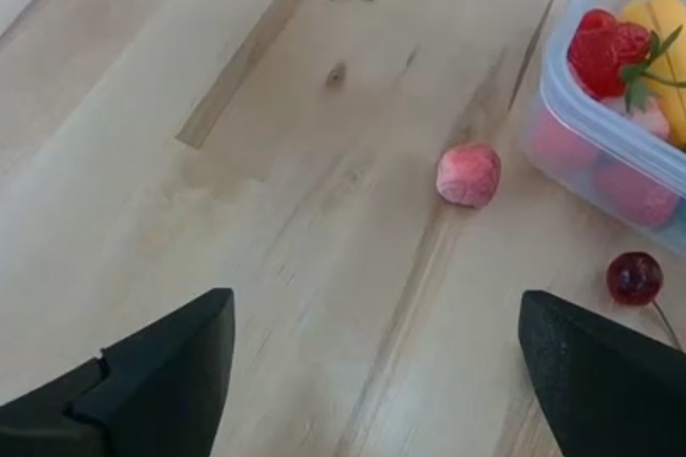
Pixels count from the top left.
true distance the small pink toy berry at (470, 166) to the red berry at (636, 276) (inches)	3.3
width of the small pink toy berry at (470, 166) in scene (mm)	25
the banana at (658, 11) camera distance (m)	0.263
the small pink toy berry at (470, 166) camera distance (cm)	23.3
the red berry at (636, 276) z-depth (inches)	9.0
